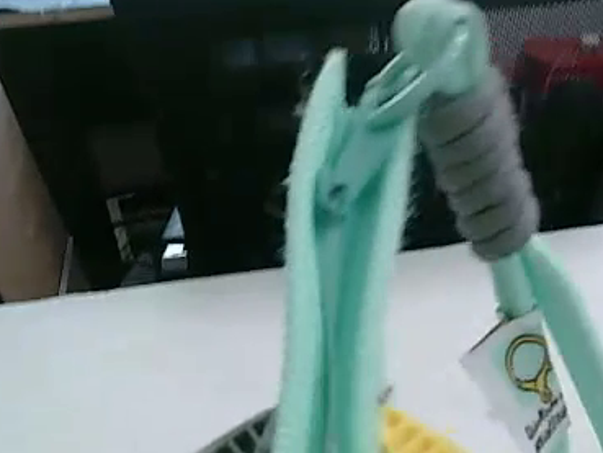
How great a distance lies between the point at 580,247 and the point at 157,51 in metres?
0.350

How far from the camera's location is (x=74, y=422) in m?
0.433

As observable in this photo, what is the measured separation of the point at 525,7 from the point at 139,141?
123.4cm

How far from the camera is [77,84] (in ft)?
5.062

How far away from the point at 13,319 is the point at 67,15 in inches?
41.20

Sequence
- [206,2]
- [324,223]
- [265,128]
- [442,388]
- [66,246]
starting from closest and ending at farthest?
[324,223]
[442,388]
[206,2]
[265,128]
[66,246]

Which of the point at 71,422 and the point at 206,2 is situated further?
the point at 206,2

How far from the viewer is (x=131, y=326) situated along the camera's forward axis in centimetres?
50.9

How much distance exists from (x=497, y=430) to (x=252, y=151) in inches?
14.30

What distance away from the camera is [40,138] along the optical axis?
1.483 m

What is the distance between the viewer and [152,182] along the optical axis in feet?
5.767

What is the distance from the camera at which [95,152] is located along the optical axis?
63.89 inches

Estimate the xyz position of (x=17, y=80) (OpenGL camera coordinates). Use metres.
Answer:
(-0.530, 0.270, -1.441)

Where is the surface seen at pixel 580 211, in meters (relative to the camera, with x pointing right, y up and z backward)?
(0.295, 0.016, -0.769)

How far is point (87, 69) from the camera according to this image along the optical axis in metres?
1.538

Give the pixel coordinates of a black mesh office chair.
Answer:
(211,98)

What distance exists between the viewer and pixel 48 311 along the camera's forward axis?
536mm

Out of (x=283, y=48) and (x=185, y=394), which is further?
(x=283, y=48)
